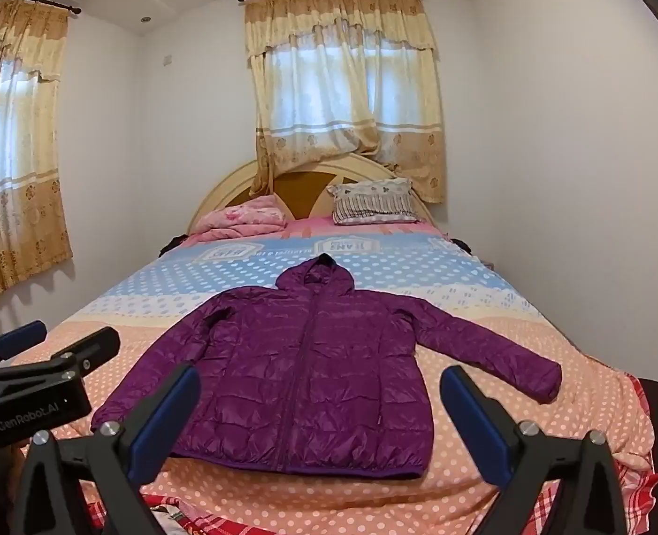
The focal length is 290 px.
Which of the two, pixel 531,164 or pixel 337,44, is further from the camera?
pixel 337,44
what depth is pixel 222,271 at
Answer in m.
1.12 metres
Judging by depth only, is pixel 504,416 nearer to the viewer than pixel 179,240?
yes
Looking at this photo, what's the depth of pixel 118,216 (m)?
1.89 metres
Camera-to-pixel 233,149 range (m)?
2.05 metres
